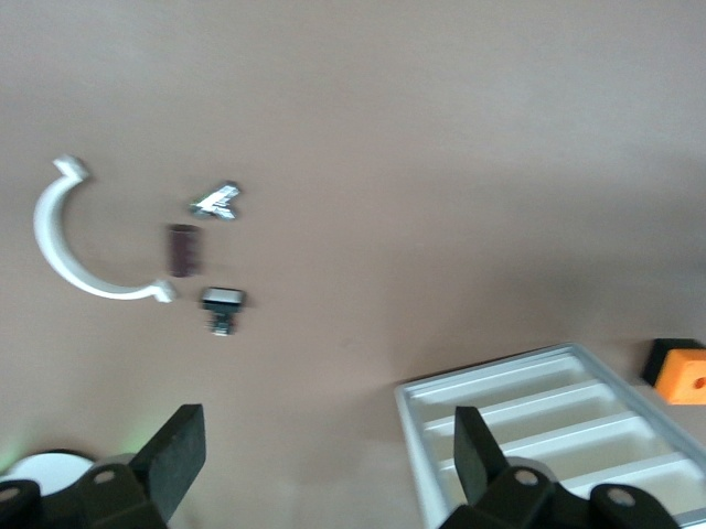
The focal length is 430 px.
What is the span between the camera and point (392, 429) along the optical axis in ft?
2.238

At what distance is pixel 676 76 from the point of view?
1.712ft

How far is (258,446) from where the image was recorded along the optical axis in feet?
2.193

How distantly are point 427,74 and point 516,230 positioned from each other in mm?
236

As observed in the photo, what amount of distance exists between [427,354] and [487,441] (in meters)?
0.523

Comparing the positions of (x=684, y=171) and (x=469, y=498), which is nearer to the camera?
(x=469, y=498)

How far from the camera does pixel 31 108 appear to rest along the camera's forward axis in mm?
465

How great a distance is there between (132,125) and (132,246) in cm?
14.6

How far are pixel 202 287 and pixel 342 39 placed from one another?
13.65 inches

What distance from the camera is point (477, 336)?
635 millimetres

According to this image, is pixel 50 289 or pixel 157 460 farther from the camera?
pixel 50 289

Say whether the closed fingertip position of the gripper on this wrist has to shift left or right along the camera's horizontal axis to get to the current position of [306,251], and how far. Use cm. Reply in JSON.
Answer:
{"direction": "left", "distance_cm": 5.5}

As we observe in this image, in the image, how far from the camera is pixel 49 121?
0.471 metres

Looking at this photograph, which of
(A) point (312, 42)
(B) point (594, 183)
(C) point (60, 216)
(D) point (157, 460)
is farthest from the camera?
(B) point (594, 183)

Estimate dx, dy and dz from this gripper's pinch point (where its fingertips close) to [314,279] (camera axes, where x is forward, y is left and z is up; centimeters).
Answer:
(40.8, 4.5, 4.9)

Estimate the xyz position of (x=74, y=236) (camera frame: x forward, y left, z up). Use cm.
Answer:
(52.1, 34.6, 4.0)

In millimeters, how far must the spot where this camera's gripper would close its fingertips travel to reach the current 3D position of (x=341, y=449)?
569

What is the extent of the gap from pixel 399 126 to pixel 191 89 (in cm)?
24.1

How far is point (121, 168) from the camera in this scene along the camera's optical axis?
0.497 metres

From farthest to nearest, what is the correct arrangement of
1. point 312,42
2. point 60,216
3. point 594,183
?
point 594,183 > point 60,216 > point 312,42

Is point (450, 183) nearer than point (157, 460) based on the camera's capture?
No

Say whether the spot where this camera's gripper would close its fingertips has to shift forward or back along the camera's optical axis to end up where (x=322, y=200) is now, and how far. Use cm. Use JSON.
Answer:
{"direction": "forward", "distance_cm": 37.0}

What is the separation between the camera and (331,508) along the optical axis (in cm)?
73.3

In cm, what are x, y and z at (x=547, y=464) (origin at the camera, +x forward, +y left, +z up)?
(48.4, -21.8, -22.3)

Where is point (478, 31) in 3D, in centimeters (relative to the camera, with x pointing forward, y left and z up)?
(48.0, -13.8, 26.9)

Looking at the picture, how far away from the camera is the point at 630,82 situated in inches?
20.40

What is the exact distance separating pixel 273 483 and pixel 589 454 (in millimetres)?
479
